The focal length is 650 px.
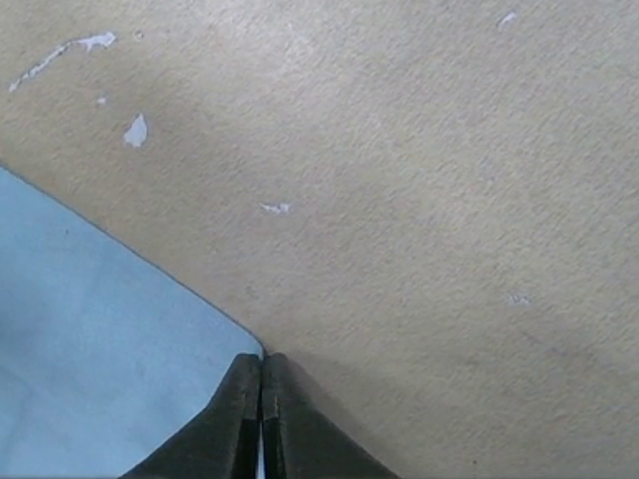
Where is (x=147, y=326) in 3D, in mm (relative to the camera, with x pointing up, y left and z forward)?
(-21, 42, 155)

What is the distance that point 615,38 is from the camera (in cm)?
12.8

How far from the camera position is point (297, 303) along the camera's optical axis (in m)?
0.147

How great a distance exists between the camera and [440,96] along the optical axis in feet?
0.444

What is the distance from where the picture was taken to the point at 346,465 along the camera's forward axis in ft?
0.272

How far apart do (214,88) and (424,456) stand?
3.76 inches

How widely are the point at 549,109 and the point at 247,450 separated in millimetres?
89

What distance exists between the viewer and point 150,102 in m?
0.147

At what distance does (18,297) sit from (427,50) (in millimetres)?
115

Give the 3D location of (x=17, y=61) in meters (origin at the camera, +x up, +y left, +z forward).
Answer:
(0.042, 0.072, 0.151)

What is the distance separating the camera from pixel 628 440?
0.454 feet

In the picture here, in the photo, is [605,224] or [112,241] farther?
[112,241]

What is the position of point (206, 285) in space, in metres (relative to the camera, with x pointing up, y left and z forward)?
(-0.011, 0.027, 0.151)

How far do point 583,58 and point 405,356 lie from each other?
2.72 inches

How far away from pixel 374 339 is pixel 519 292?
32 mm

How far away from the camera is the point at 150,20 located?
0.144 meters

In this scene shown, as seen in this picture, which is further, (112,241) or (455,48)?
(112,241)

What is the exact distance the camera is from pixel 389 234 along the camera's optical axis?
0.141m

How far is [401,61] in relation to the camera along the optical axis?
0.445 ft

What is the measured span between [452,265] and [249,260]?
4.5 cm
